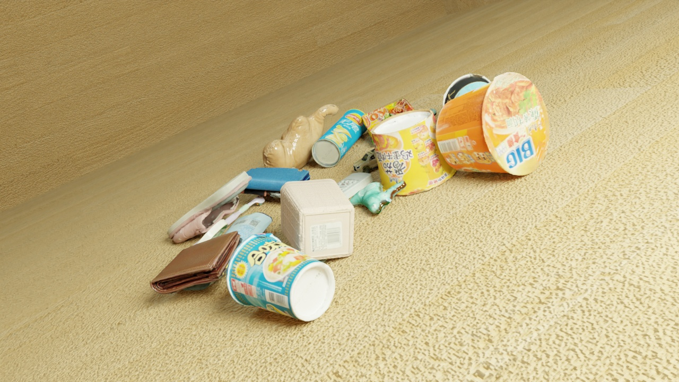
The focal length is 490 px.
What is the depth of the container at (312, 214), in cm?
70.7
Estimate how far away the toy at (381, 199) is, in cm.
80.0
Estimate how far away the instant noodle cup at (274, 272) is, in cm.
59.6
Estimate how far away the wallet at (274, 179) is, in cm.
101.4
